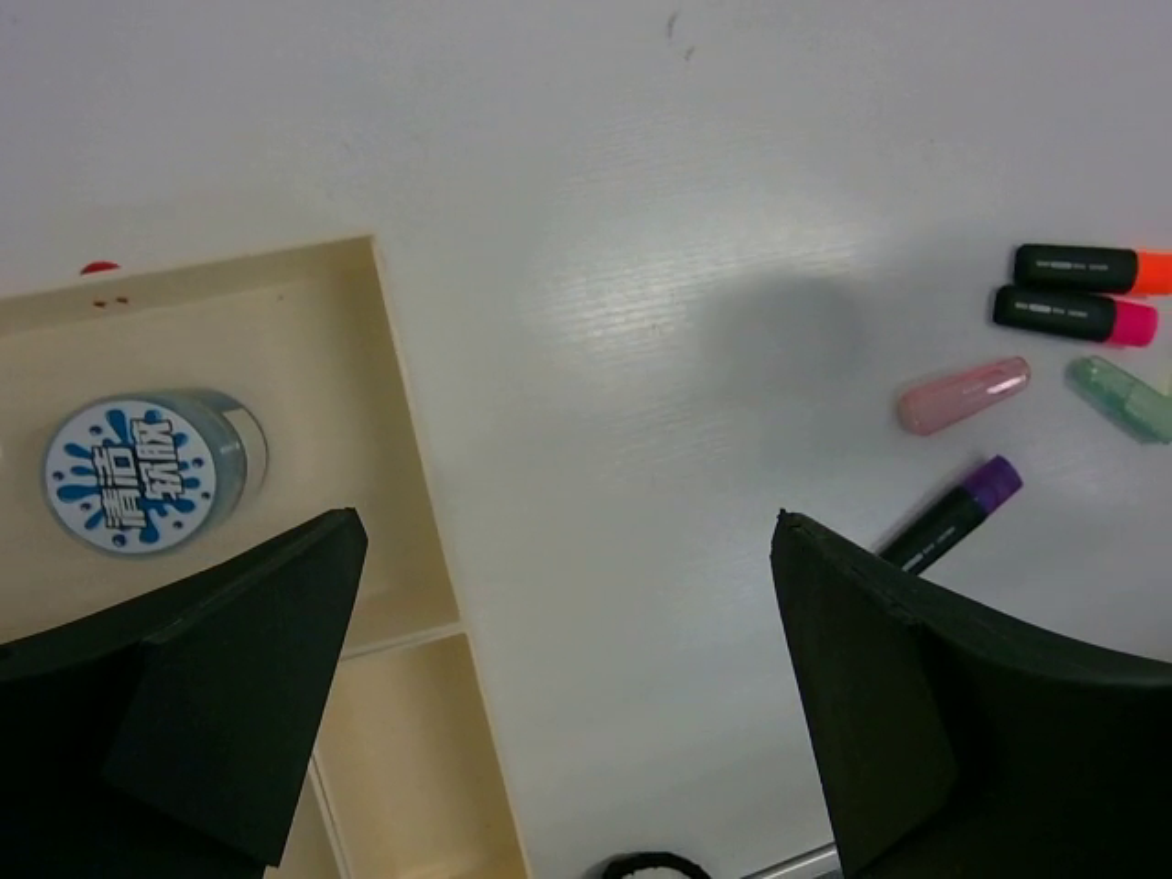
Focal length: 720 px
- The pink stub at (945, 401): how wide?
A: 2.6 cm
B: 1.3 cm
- A
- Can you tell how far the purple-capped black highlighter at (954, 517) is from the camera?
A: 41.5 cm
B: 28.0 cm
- A
